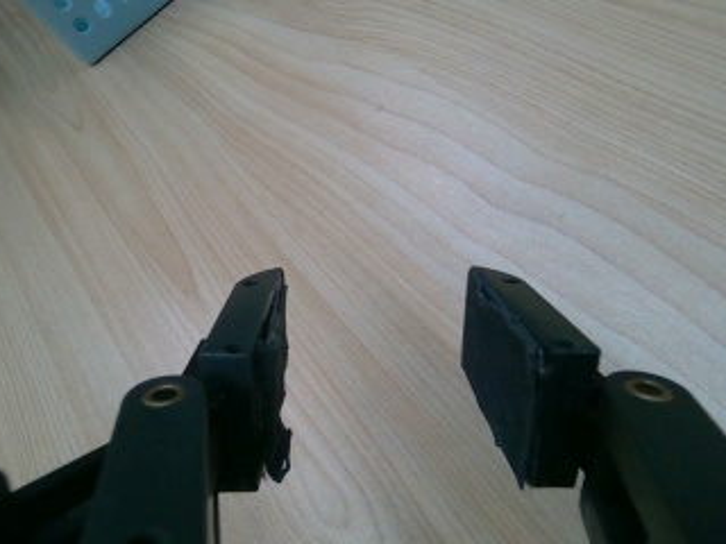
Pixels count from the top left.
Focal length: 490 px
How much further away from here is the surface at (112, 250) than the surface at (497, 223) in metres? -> That's about 0.040 m.
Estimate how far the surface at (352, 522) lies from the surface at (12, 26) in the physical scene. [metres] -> Straight line: 0.399 m.
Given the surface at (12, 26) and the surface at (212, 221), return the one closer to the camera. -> The surface at (212, 221) is closer.
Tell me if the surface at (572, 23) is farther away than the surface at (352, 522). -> Yes
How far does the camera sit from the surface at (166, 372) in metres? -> Depth: 0.185 m.
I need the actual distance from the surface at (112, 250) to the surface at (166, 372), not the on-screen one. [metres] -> Approximately 0.072 m.
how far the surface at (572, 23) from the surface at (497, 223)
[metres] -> Around 0.100 m, point to point.
